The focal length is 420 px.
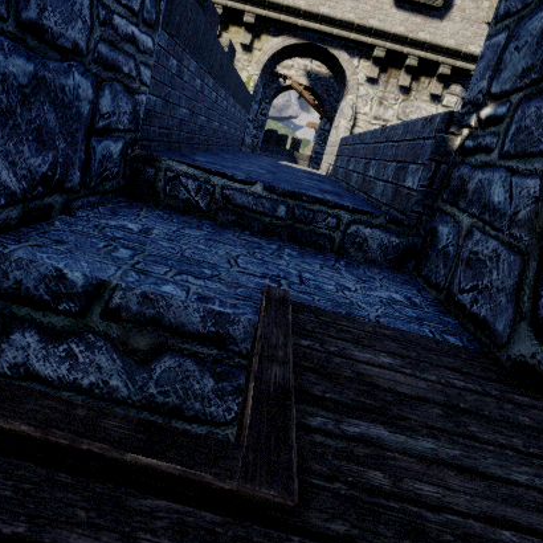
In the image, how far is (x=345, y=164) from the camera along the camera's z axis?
27.5 feet

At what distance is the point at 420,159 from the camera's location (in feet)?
12.8

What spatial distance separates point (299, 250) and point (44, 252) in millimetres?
2103

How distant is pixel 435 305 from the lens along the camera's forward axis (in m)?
3.22

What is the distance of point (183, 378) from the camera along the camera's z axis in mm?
2212

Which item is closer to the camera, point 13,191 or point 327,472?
point 327,472

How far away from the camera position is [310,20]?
38.9 ft

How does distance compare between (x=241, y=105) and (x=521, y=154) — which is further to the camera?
(x=241, y=105)

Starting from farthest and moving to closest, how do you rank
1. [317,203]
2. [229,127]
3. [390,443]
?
[229,127] → [317,203] → [390,443]

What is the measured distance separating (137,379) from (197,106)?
15.7 feet

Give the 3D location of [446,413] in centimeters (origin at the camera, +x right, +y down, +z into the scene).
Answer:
(66, 53, 169)

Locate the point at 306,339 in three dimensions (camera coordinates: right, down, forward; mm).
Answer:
(157, 303, 1985)

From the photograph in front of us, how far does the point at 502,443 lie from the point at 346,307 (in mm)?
1160

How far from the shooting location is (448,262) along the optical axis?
3.28 m

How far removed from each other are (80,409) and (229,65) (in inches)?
301

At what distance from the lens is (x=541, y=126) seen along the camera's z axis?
247cm

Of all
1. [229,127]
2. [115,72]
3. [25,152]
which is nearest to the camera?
[25,152]

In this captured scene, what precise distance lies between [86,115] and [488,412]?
283 cm

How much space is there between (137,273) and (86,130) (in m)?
1.25

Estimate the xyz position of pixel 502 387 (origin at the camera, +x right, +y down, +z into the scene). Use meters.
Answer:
(1.08, 0.53, 2.08)

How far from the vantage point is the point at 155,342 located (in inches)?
85.1

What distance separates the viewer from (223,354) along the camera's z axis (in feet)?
7.11

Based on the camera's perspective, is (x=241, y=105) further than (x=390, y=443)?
Yes
